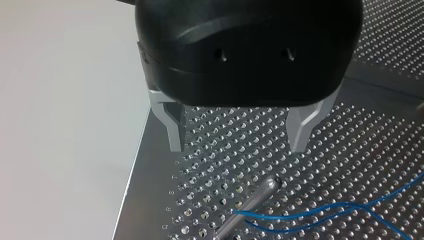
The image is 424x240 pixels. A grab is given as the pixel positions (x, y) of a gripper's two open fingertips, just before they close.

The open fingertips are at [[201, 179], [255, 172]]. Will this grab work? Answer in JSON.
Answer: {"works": false, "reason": "slips"}

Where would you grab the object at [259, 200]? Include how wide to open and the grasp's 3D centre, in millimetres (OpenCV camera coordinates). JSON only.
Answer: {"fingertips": [[242, 182], [272, 215]], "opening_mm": 34, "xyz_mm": [33, 55, 240]}

